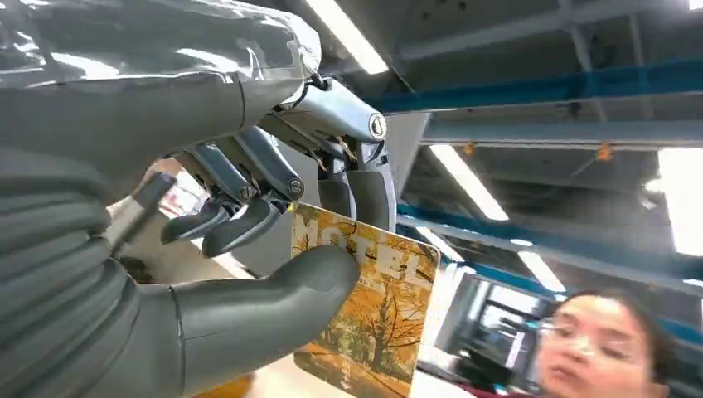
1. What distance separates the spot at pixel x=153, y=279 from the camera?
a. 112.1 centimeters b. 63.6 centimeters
a
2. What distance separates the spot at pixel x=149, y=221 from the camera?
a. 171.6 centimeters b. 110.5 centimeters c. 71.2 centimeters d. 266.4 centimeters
b
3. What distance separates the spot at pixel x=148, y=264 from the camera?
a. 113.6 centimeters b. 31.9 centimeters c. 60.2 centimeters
a
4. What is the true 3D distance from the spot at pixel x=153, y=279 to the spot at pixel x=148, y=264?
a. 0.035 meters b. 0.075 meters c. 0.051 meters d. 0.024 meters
c
